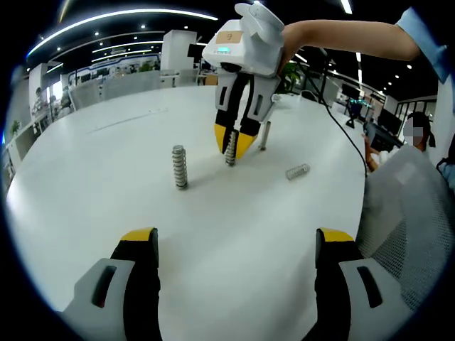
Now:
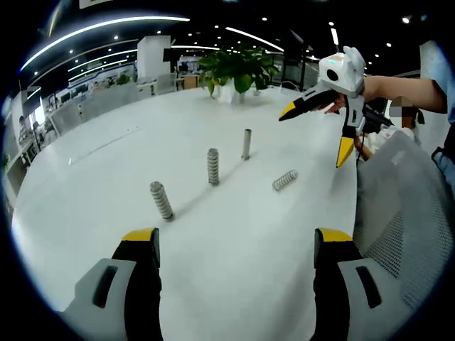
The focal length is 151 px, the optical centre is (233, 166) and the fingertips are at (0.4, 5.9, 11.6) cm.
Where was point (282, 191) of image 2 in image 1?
[294, 182]
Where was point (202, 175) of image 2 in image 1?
[219, 156]
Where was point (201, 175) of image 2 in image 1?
[218, 155]
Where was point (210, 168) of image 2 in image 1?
[230, 148]
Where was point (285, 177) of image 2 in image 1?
[298, 169]
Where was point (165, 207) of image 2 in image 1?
[182, 174]
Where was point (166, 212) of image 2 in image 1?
[181, 179]
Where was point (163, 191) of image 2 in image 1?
[184, 156]
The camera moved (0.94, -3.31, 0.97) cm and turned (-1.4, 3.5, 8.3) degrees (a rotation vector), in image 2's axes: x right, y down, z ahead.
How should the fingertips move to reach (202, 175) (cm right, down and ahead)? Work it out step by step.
In image 1: (219, 156)
Lens distortion: small
Without the rotation = (219, 156) rotated by (1.4, -3.5, -8.3) degrees = (208, 155)
Disparity in y = 155 - 175 = -20 px
Pixels from centre = 155 - 166 = -11 px
Depth = (focal length * move down - pixels from centre * move ahead) / disparity = (151 * (-3.31) - (-11) * 0.97) / (-20) = (-499.81 - (-10.67)) / (-20) = -489.14 / (-20) = 24.5 cm
Right of the camera: about -5.1 cm
Down from the camera: about 1.6 cm
Offset = (right, down, depth) - fingertips = (-5.1, 1.6, 24.5) - (0.4, 5.9, 11.6) = (-5.5, -4.3, 12.9) cm
Between the fingers? no
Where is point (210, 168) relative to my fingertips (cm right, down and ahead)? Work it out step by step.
In image 1: (230, 148)
Lens distortion: small
Without the rotation = (230, 148) rotated by (1.4, -3.5, -8.3) degrees = (218, 145)
Disparity in y = 145 - 168 = -23 px
Pixels from centre = 145 - 166 = -21 px
Depth = (focal length * move down - pixels from centre * move ahead) / disparity = (151 * (-3.31) - (-21) * 0.97) / (-23) = (-499.81 - (-20.37)) / (-23) = -479.44 / (-23) = 20.8 cm
Right of the camera = (x - centre x) * depth / focal length = (210 - 233) * 20.8 / 151 = -3.2 cm
Down from the camera = (y - centre y) * depth / focal length = (168 - 166) * 20.8 / 151 = 0.3 cm
Offset = (right, down, depth) - fingertips = (-3.2, 0.3, 20.8) - (0.4, 5.9, 11.6) = (-3.6, -5.6, 9.2) cm
Between the fingers? no
